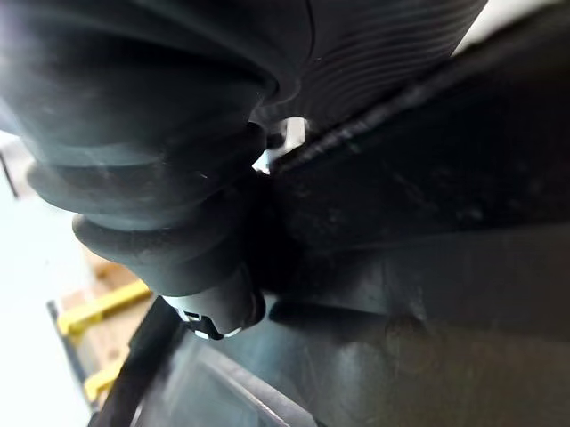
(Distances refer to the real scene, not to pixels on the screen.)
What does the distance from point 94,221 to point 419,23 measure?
9.5 cm

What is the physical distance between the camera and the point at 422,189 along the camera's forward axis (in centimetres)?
7.4

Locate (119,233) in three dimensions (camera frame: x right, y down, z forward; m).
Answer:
(-0.038, 0.002, 0.065)

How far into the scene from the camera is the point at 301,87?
0.078 metres

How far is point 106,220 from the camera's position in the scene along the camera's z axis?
65 mm

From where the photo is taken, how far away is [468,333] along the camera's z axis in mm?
60

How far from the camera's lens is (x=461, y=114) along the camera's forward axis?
0.206 feet

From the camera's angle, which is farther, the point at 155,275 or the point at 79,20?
the point at 155,275

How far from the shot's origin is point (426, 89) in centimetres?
6.7

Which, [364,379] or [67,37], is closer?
[67,37]

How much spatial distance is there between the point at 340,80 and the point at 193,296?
7.6 cm

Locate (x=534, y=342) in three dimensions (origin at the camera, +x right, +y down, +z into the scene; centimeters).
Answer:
(4.8, 2.2, 5.0)

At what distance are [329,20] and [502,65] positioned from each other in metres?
0.038

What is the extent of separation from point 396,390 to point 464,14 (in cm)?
10.0

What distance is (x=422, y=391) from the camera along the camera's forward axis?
6.3 cm

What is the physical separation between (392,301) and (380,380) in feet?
0.068

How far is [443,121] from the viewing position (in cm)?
6.6

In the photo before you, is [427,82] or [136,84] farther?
[427,82]

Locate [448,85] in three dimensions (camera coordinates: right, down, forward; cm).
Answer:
(4.0, -3.2, 6.3)

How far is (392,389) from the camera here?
0.224 ft
